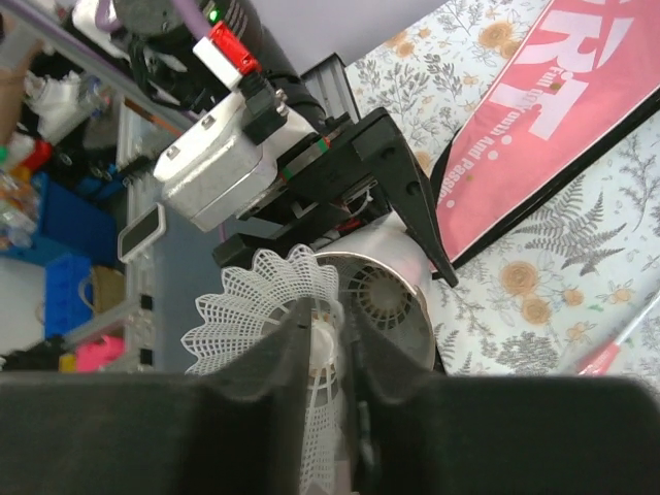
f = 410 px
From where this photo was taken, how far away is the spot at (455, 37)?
I'd estimate 617 mm.
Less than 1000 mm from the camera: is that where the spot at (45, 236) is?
Nope
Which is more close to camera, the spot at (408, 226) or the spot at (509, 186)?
The spot at (408, 226) is in front.
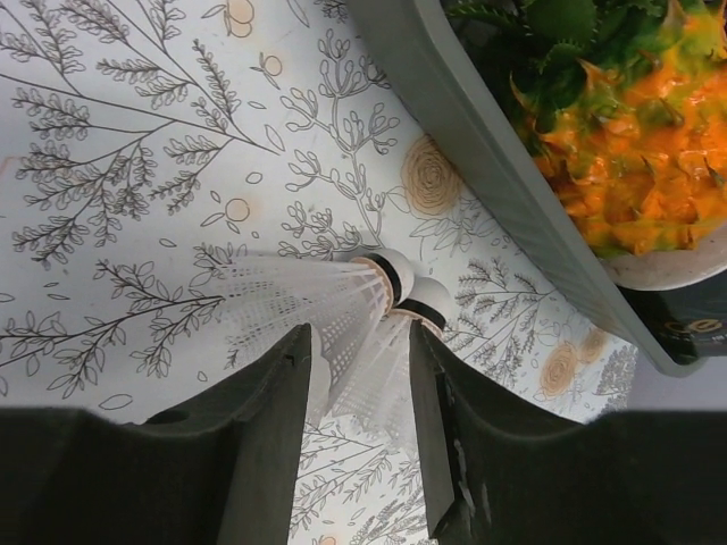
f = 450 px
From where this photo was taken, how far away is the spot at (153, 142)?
I'd estimate 148 mm.
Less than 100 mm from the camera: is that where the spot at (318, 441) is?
Nope
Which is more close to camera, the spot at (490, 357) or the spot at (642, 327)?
The spot at (642, 327) is in front.
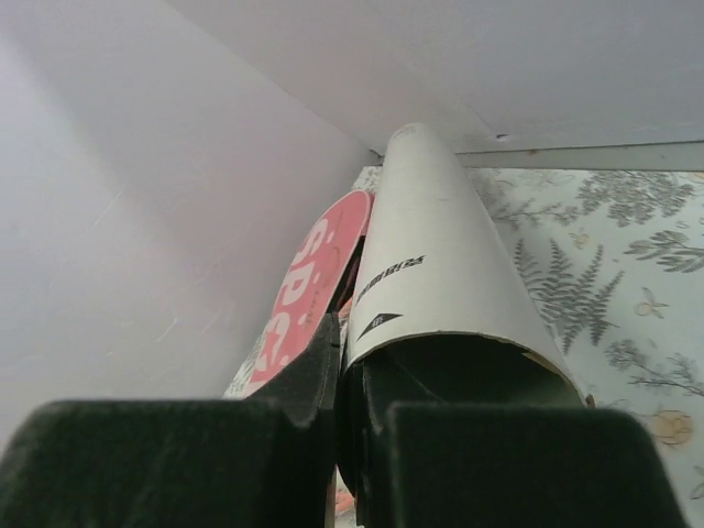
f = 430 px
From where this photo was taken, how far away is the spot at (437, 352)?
I'd estimate 141 mm.
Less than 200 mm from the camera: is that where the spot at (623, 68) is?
Nope
